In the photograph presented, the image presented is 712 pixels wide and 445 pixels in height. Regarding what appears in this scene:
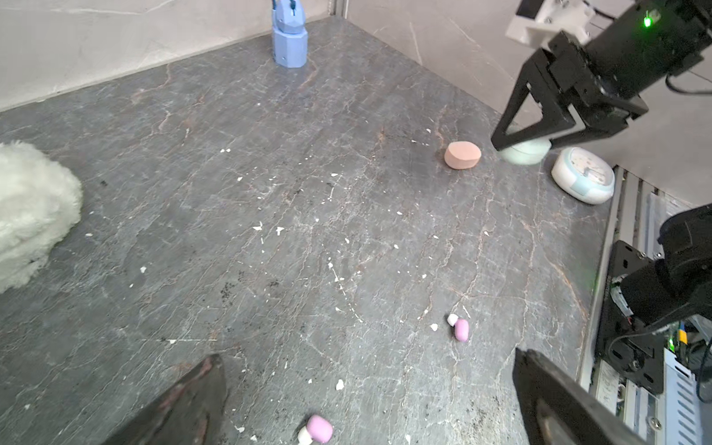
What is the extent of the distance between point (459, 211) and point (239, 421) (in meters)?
0.34

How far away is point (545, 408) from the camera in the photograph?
3.12 inches

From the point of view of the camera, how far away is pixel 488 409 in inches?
11.29

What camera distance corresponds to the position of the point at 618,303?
36.0cm

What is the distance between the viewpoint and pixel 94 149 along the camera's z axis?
14.83 inches

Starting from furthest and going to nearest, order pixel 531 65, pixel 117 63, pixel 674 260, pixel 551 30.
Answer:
pixel 117 63 → pixel 674 260 → pixel 551 30 → pixel 531 65

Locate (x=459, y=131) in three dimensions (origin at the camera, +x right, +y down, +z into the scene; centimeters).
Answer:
(19.5, -16.0, 53.1)

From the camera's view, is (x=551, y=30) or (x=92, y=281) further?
(x=92, y=281)

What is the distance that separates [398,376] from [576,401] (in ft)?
0.80

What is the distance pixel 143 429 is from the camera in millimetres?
67

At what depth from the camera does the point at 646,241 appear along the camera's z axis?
44.6 cm

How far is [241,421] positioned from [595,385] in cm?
36.0

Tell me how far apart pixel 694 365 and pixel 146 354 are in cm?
59.9

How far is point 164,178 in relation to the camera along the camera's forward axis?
37.0 cm

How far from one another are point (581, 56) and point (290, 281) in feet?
1.06

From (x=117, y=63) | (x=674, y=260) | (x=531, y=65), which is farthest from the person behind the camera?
(x=117, y=63)

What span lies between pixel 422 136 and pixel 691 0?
0.35 m

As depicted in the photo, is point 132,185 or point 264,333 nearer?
point 264,333

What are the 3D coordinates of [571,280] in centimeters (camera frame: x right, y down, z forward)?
(29.2, 7.2, 38.5)

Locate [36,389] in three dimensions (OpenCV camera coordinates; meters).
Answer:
(-0.242, 0.118, 0.249)

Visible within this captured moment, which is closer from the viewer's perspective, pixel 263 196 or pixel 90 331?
pixel 90 331

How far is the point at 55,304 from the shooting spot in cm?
28.1

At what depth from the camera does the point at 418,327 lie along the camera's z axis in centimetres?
32.0
